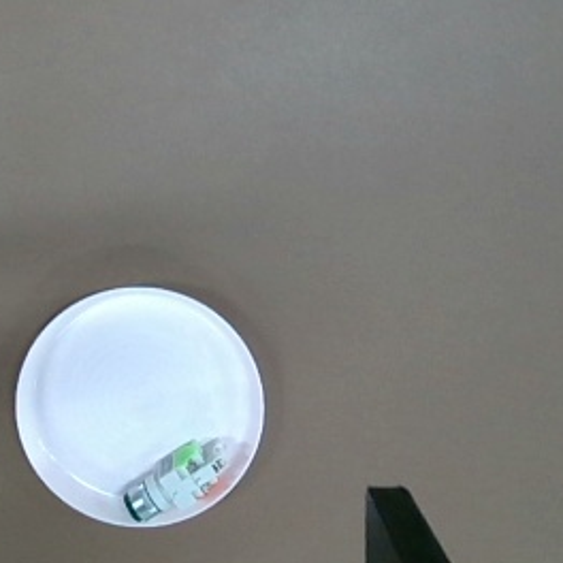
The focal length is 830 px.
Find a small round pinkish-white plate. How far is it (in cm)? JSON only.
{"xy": [109, 395], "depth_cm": 62.7}
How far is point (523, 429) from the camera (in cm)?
62.7
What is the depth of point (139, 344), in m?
0.622
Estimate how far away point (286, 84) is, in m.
0.604
